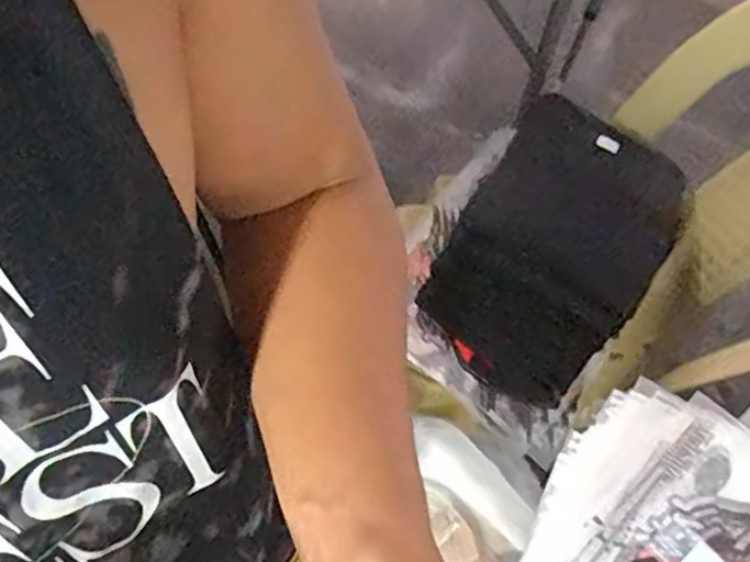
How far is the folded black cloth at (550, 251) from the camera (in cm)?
92.1
